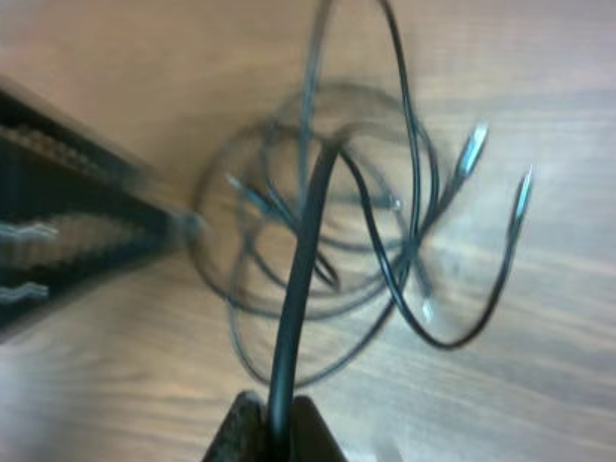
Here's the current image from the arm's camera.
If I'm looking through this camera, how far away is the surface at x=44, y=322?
Around 44.2 centimeters.
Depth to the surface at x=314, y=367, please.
I'd say 35.6 centimeters.
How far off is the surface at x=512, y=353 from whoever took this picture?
31.5 centimeters from the camera.
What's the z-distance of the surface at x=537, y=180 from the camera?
Its depth is about 31.3 centimeters.
